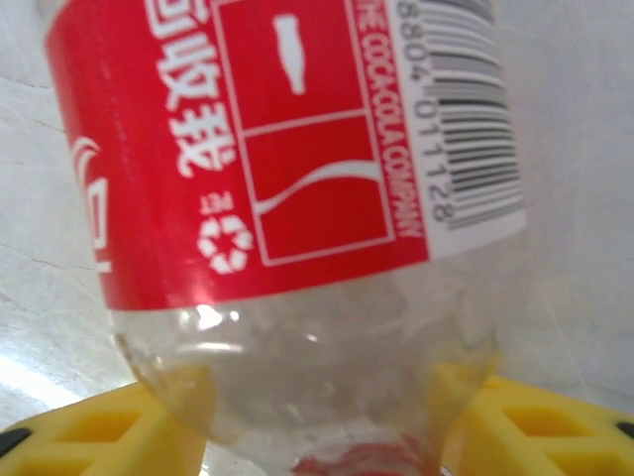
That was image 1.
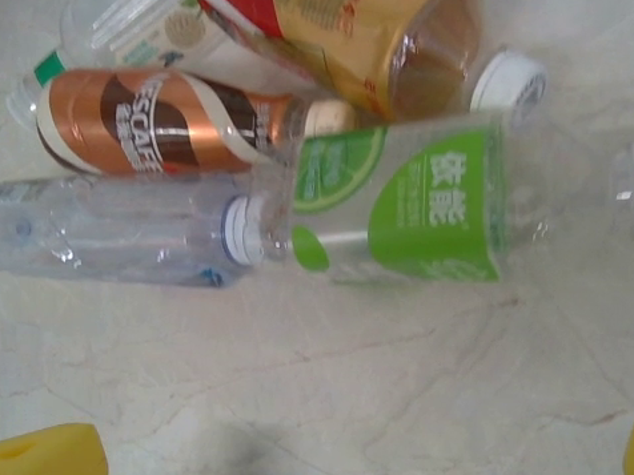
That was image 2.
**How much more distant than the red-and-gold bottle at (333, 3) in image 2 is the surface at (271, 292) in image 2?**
By about 44 millimetres.

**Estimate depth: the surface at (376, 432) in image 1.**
65 millimetres or so.

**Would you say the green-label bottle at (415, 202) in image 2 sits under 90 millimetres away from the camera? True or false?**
False.

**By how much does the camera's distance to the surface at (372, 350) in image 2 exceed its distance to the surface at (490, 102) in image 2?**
My estimate is 33 millimetres.

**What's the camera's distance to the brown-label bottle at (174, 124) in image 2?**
About 253 millimetres from the camera.

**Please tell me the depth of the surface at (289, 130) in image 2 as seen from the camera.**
Approximately 243 millimetres.

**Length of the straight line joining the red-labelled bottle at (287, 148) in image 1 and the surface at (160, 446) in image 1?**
Approximately 55 millimetres.

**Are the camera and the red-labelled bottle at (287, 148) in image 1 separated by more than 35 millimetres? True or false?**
True.

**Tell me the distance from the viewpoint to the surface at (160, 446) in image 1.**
Its depth is about 67 millimetres.

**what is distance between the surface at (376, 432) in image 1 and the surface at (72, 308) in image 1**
Straight line: 83 millimetres.

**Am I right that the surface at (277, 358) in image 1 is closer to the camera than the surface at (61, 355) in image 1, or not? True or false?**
True.

